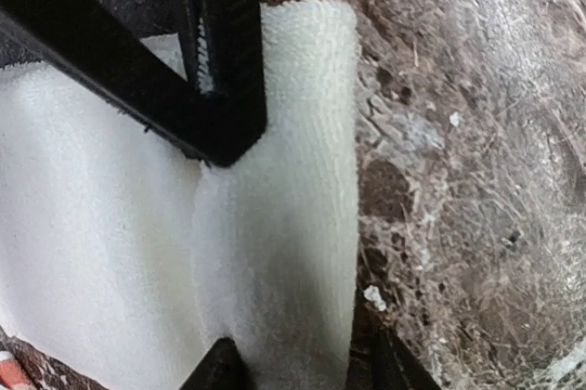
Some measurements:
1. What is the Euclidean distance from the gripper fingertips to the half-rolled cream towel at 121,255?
About 6.5 centimeters.
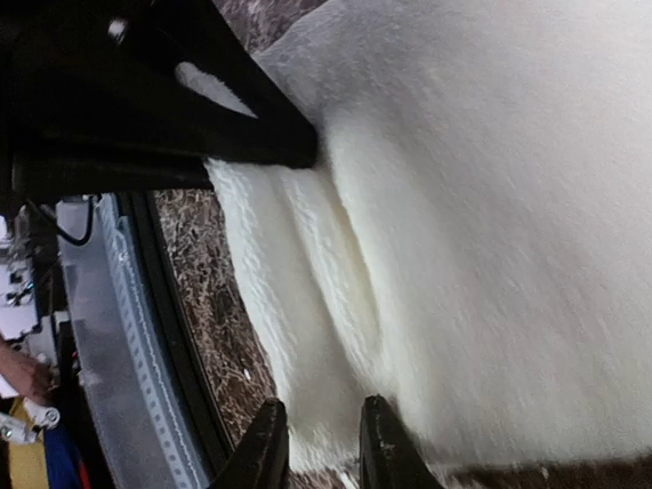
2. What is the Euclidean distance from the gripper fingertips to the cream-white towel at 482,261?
About 5.6 centimeters.
